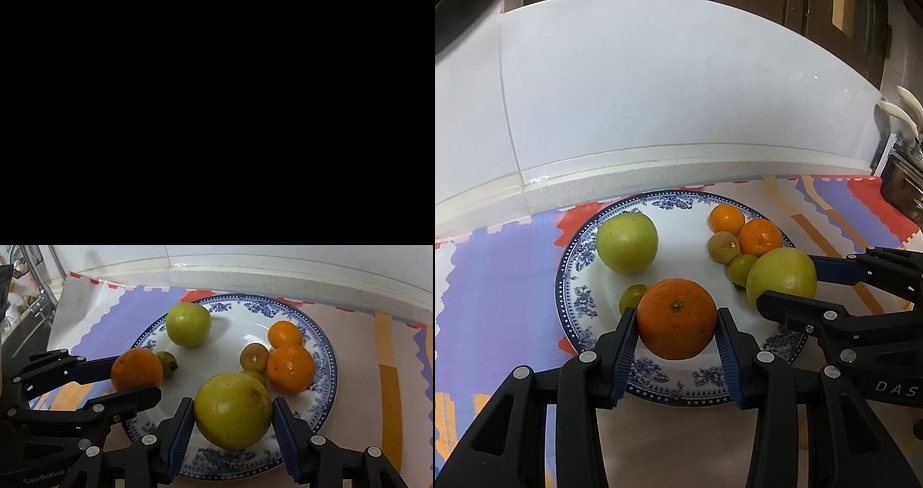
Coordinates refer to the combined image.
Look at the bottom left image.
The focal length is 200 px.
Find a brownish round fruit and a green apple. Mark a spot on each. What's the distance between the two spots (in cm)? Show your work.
Brownish round fruit: at (254, 357), depth ≈ 17.0 cm
Green apple: at (188, 324), depth ≈ 19.3 cm
Gap across the image ≈ 6.9 cm
Depth gap = 19.3 - 17.0 = 2.3 cm
Distance = √(gap across the image² + depth gap²) = √(6.9² + 2.3²) = 7.3 cm
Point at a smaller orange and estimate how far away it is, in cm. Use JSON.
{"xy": [284, 334], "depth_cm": 18.0}
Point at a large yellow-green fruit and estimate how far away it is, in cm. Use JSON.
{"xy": [232, 410], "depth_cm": 9.8}
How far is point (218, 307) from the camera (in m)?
0.252
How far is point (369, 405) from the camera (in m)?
0.144
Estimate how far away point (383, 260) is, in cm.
17.0
